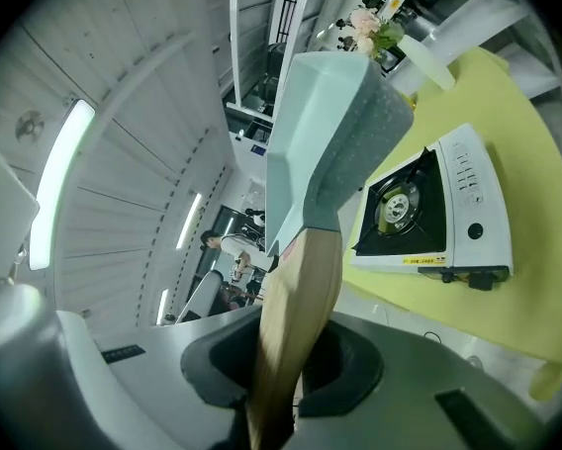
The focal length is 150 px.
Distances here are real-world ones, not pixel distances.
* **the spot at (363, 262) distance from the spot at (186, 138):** 3.00 metres
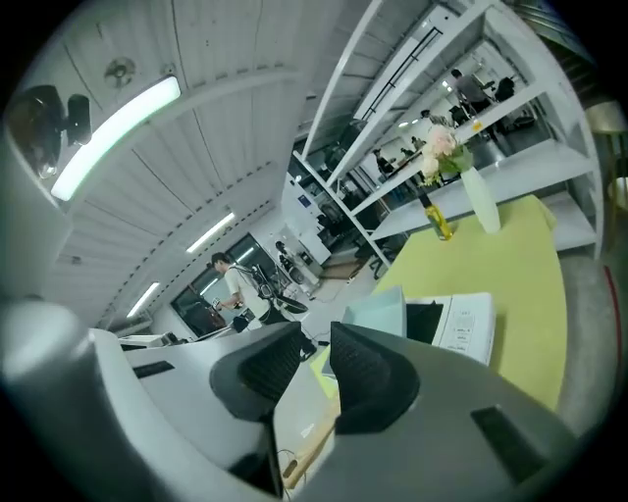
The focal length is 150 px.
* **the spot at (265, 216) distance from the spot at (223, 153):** 2.80 metres
